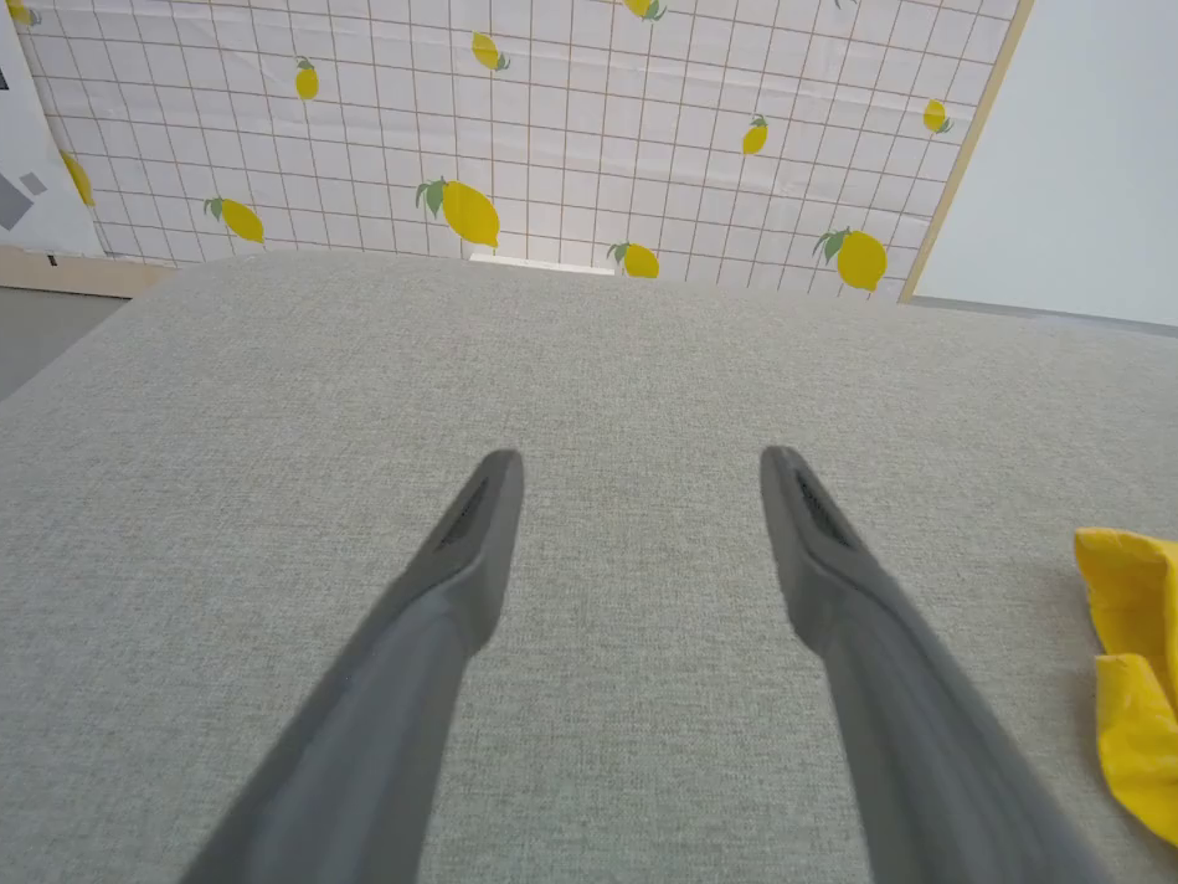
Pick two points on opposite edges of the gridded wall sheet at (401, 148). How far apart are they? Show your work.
True size ≈ 123.8 cm
Edge pixels: (65, 148), (960, 148)
Apparent size = 960 - 65 = 895 px
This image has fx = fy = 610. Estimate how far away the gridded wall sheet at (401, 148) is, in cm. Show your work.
Distance = focal length · true size / apparent size = 610 · 123.8 / 895 = 84.4 cm
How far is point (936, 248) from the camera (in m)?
1.07
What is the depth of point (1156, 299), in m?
1.14
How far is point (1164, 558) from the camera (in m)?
0.19
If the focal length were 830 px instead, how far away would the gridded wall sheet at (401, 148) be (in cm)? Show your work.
Distance = focal length · true size / apparent size = 830 · 123.8 / 895 = 114.8 cm
